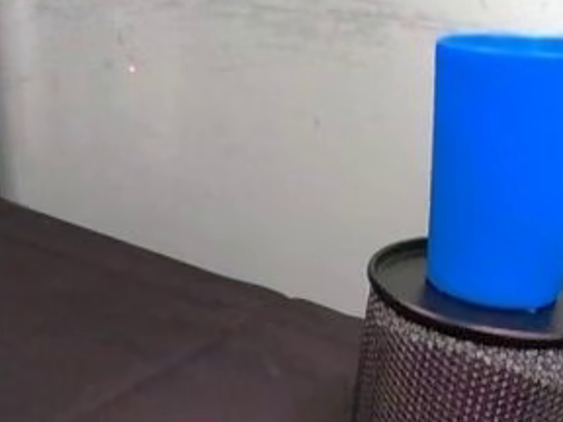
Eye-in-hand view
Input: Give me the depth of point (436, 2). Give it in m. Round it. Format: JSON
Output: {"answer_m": 0.71}
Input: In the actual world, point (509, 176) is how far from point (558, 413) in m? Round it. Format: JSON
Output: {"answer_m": 0.08}
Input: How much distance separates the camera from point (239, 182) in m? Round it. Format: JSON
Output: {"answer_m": 0.86}
